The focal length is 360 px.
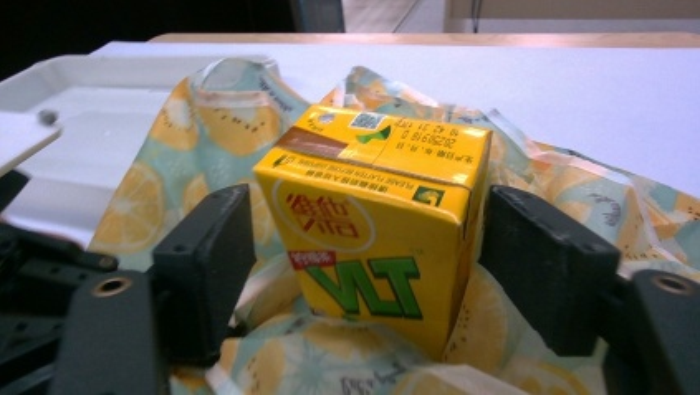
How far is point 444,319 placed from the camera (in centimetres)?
11.0

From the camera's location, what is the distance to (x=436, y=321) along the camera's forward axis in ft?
0.369

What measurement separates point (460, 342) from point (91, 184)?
245 millimetres

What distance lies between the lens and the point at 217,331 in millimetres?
73

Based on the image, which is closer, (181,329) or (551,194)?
(181,329)

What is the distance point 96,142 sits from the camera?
34.9 cm

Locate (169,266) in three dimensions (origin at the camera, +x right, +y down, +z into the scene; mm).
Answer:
(-33, 13, 66)

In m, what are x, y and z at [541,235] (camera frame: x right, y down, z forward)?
(0.040, 0.008, 0.075)

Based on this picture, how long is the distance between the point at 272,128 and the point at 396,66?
9.99 inches

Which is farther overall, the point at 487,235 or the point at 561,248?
the point at 487,235

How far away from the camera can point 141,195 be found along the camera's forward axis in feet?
0.630

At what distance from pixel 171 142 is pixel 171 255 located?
157mm

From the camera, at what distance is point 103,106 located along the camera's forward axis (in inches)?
16.00

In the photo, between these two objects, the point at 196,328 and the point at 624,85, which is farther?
the point at 624,85

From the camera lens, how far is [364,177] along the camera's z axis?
0.097 meters

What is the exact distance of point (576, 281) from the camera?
6.8cm

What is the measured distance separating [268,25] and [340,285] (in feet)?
4.959

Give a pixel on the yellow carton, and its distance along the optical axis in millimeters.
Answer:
[374,222], 97 millimeters
